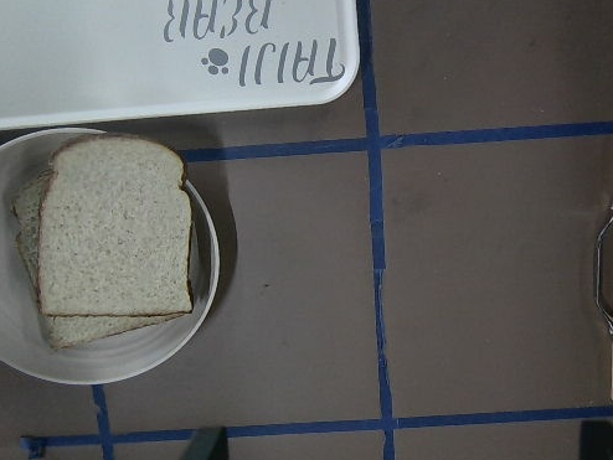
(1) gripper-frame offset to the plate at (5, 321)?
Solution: left by 11.6 inches, down by 1.9 inches and forward by 11.6 inches
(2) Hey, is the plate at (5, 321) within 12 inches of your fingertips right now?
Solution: no
